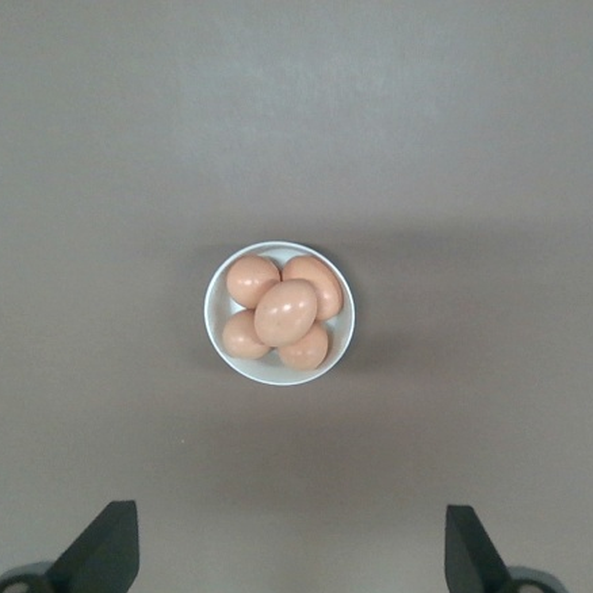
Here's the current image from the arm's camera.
**Would a straight-line move of 68cm from the gripper's fingertips be too short to reach the white bowl at pixel column 268, row 371? (Y/N)**
N

**Give the sideways direction in the photo in which the orange-brown egg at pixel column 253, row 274 must be moved to align with the gripper.**
right

**The white bowl at pixel column 268, row 371 won't move. To reach it, does the orange-brown egg go up or down in the image?**
down

**Would going 20cm forward leave the gripper's fingertips short of the orange-brown egg? (Y/N)**
Y

